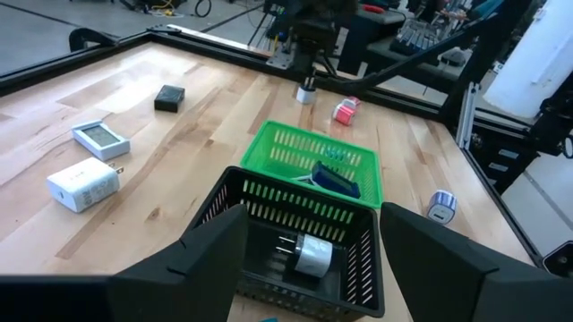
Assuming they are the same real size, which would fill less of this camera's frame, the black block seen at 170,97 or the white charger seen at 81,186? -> the black block
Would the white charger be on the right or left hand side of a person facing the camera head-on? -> right
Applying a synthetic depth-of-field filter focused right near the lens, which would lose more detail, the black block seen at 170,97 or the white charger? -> the black block
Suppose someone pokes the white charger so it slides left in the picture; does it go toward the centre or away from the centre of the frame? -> away from the centre
